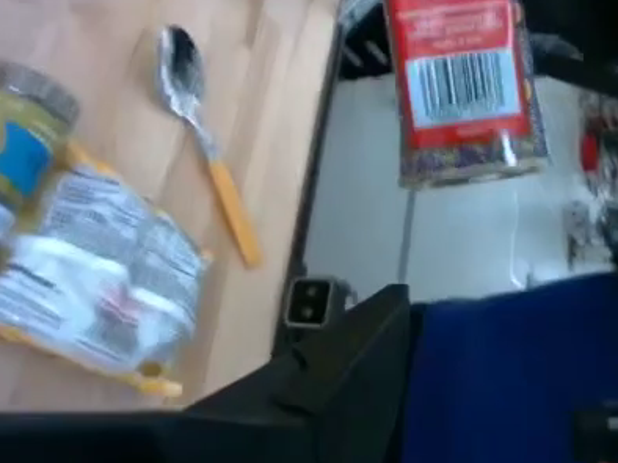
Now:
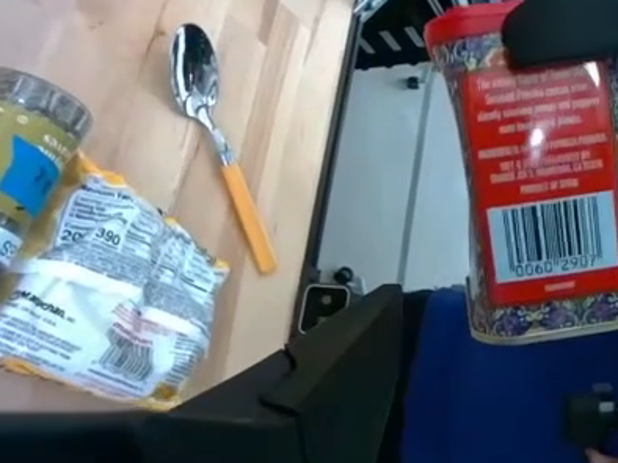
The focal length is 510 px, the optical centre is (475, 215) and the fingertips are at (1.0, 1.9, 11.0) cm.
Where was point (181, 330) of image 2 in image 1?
[166, 310]
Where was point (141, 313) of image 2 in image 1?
[128, 291]
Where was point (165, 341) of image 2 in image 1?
[150, 319]
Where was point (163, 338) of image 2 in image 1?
[149, 316]
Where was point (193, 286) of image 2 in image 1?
[179, 270]
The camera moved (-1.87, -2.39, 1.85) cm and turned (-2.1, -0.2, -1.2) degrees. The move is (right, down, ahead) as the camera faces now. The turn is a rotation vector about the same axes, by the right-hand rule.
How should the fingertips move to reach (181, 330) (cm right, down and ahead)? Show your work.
Same point in image 1: (166, 310)
Lens distortion: small
Without the rotation = (166, 310) rotated by (2.1, 0.2, 1.2) degrees = (169, 284)
Disparity in y = 284 - 330 = -46 px
Pixels from centre = 284 - 215 = 69 px
Depth = (focal length × move down - pixels from centre × move ahead) / disparity = (510 × (-2.39) - 69 × 1.85) / (-46) = (-1218.9 - 127.65) / (-46) = -1346.55 / (-46) = 29.3 cm
Right of the camera ≈ -17.1 cm
Down from the camera ≈ 6.7 cm
Offset = (right, down, depth) - fingertips = (-17.1, 6.7, 29.3) - (1.0, 1.9, 11.0) = (-18.1, 4.8, 18.3) cm
Between the fingers? no
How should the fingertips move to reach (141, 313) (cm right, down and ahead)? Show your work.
Same point in image 1: (128, 291)
Lens distortion: small
Without the rotation = (128, 291) rotated by (2.1, 0.2, 1.2) degrees = (131, 265)
Disparity in y = 265 - 313 = -48 px
Pixels from centre = 265 - 215 = 50 px
Depth = (focal length × move down - pixels from centre × move ahead) / disparity = (510 × (-2.39) - 50 × 1.85) / (-48) = (-1218.9 - 92.5) / (-48) = -1311.4 / (-48) = 27.3 cm
Right of the camera ≈ -18.1 cm
Down from the camera ≈ 5.3 cm
Offset = (right, down, depth) - fingertips = (-18.1, 5.3, 27.3) - (1.0, 1.9, 11.0) = (-19.1, 3.4, 16.3) cm
Between the fingers? no
